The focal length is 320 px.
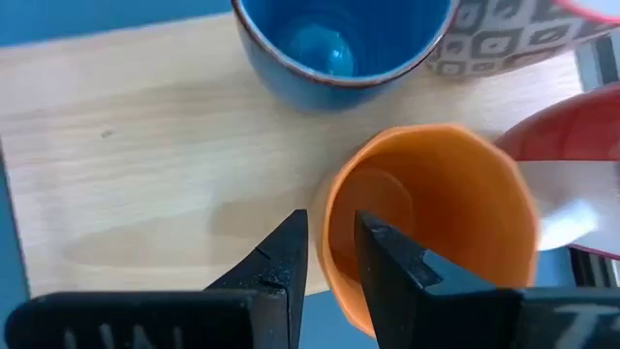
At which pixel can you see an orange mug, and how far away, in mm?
(425, 223), 194 mm

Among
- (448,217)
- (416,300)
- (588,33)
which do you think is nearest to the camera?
(416,300)

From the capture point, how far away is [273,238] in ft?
0.26

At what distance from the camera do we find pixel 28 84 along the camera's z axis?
0.652 ft

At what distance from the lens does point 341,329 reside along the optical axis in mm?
224

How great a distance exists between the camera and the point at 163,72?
20.6 centimetres

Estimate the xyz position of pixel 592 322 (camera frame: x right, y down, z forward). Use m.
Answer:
(0.033, 0.017, 0.036)

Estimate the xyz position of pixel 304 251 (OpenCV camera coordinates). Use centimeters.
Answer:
(-0.1, 2.0, 8.5)

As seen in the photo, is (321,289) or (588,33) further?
(321,289)

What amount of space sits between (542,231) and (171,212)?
0.664 ft

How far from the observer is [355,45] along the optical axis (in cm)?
19.9

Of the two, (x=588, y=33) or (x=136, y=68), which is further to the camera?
(x=136, y=68)

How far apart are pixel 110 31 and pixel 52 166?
96mm

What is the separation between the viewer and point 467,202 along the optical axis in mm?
155

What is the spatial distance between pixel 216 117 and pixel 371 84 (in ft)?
0.42

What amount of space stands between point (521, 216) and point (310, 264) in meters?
0.13

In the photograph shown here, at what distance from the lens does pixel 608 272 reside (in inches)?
10.45

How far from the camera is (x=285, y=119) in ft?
0.70
